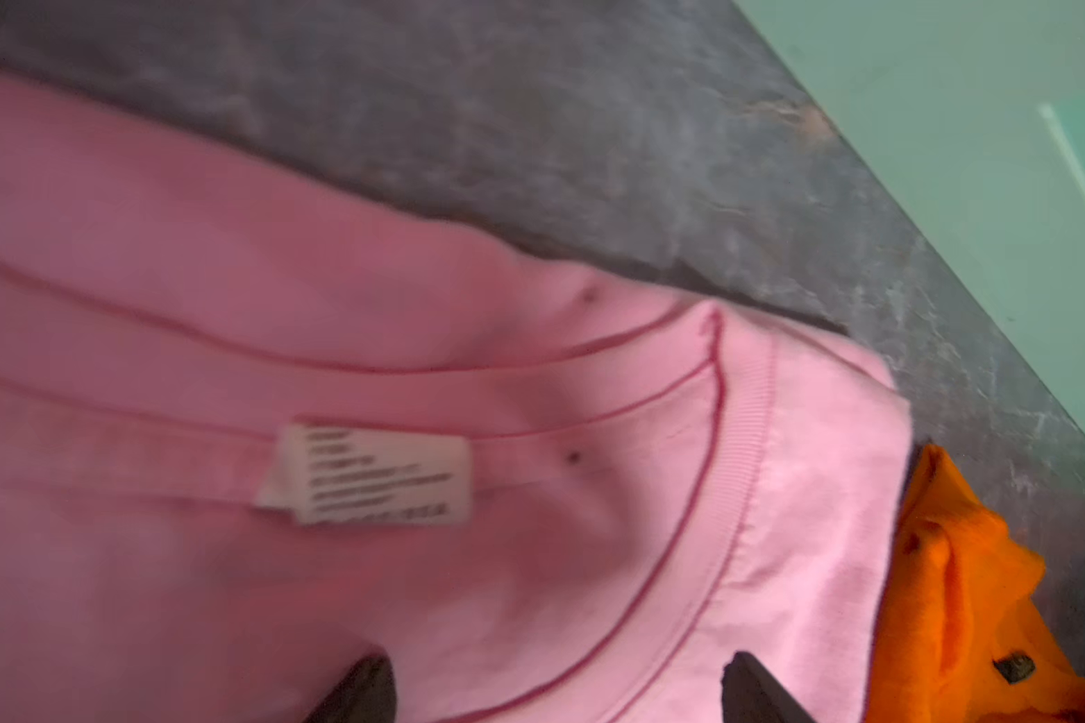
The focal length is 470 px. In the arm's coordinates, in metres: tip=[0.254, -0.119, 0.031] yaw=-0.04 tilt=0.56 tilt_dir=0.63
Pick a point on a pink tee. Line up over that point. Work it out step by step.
Pink tee: pixel (146, 299)
Where the gripper would land: (539, 652)
Gap right in the image ~ -0.064 m
Gap up in the image ~ 0.071 m
Image right, in the arm's axes = (cos(yaw), sin(yaw)) = (cos(-0.04), sin(-0.04)) = (0.999, -0.040)
Image up, in the arm's axes = (-sin(yaw), cos(yaw)) = (0.040, 0.999)
Move = gap right * image right + gap up * image up = -0.064 * (0.999, -0.040) + 0.071 * (0.040, 0.999) = (-0.061, 0.073) m
Goal = tip + move = (0.254, -0.119) + (-0.061, 0.073) = (0.193, -0.046) m
Distance to move = sqrt((-0.061)**2 + 0.073**2) = 0.095 m
Already lined up (within 0.02 m)? 0.095 >= 0.02, so no
